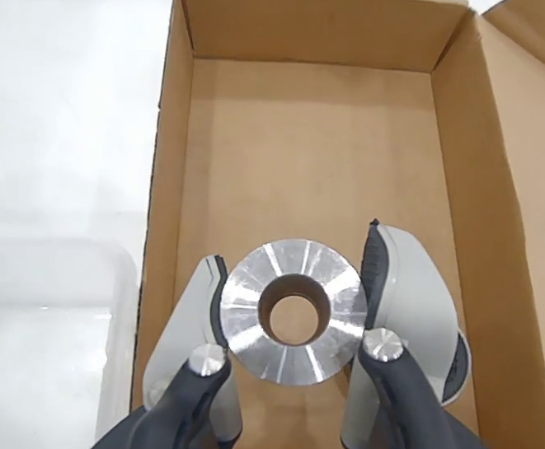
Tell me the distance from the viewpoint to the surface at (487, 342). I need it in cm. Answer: 23.7 cm.
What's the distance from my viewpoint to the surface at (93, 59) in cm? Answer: 34.2 cm.
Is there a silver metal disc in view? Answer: Yes.
